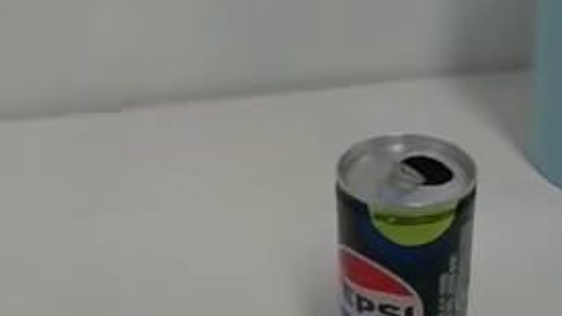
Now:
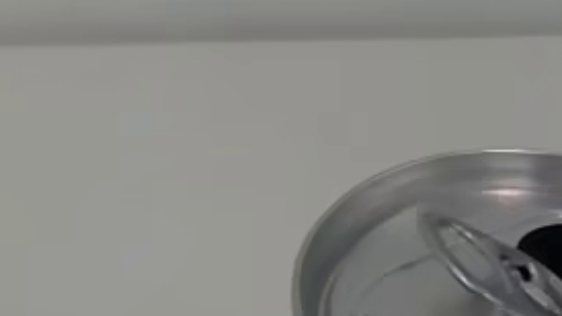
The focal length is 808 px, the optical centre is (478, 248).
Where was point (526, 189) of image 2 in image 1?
[401, 146]
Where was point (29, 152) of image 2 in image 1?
[104, 179]
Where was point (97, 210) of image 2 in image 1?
[159, 206]
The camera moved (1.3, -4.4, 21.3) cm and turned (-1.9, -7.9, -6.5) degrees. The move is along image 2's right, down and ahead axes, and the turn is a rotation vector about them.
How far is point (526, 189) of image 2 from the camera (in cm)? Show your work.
Match in image 1: (401, 146)
Lens distortion: small
Corrected for the turn = (401, 146) rotated by (1.9, 7.9, 6.5) degrees = (526, 117)
Disparity in y = 117 - 189 = -72 px
Pixels from centre = 117 - 248 = -131 px
Depth = (focal length · move down - pixels from centre · move ahead) / disparity = (808 · (-4.4) - (-131) · 21.3) / (-72) = (-3555.2 - (-2790.3)) / (-72) = -764.9 / (-72) = 10.6 cm
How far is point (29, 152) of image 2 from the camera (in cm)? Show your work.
Match in image 1: (104, 179)
Lens distortion: small
Corrected for the turn = (104, 179) rotated by (1.9, 7.9, 6.5) degrees = (241, 122)
Disparity in x = 241 - 29 = 212 px
Pixels from centre = 241 - 478 = -237 px
Depth = (focal length · move right - pixels from centre · move ahead) / disparity = (808 · 1.3 - (-237) · 21.3) / 212 = (1050.4 - (-5048.1)) / 212 = 6098.5 / 212 = 28.8 cm
